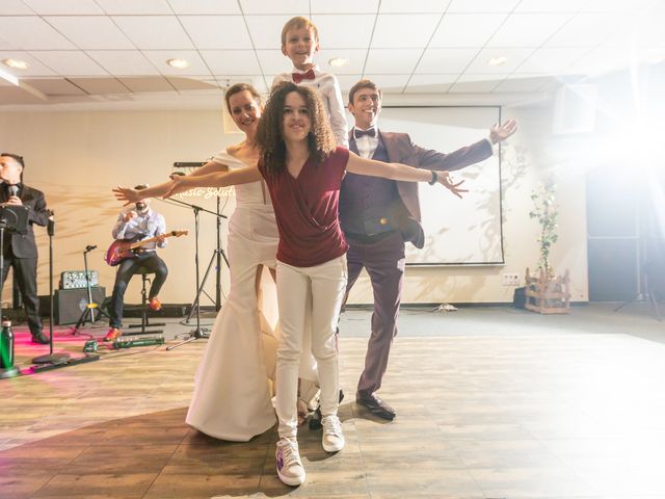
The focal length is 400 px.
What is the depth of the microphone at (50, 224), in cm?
302.2
